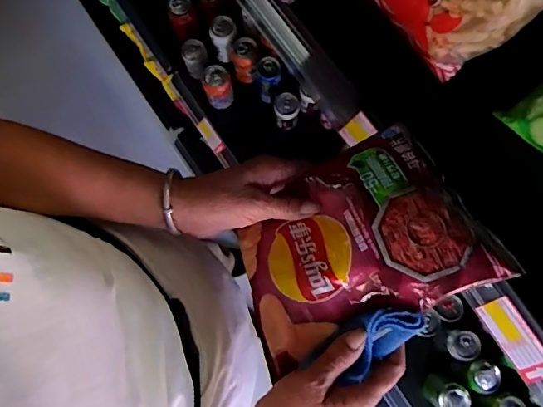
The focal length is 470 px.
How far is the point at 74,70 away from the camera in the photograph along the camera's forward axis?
1657mm

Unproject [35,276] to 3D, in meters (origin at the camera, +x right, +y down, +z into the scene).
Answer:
(-0.131, 0.040, 0.259)

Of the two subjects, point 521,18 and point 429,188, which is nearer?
point 429,188

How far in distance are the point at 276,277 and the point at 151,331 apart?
0.111 metres

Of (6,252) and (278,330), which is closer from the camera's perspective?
(6,252)

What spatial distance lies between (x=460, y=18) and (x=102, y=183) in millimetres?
384

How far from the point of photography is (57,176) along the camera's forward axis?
0.386 meters

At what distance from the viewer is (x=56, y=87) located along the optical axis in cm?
168.8

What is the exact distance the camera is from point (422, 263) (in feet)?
1.197

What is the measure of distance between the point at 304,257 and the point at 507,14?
31.1 centimetres

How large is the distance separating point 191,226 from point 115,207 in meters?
0.066

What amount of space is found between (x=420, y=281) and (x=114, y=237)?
28.0cm

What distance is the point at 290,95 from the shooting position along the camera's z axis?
3.339 ft

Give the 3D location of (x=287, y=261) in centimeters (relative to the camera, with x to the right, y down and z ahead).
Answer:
(1.4, 5.0, 40.7)

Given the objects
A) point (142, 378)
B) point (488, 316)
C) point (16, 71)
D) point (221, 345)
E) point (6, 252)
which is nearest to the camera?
point (6, 252)

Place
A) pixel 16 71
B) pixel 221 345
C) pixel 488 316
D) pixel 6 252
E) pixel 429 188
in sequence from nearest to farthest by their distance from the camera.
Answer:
pixel 6 252, pixel 429 188, pixel 221 345, pixel 488 316, pixel 16 71

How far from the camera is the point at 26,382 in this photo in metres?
0.236

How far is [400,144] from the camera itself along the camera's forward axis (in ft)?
1.346

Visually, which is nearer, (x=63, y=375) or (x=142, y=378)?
(x=63, y=375)

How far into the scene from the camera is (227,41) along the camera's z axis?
103.4cm

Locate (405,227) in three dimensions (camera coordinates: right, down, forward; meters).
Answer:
(0.108, 0.019, 0.374)

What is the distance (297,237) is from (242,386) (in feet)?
0.544

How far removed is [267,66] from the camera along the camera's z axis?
1.002 meters
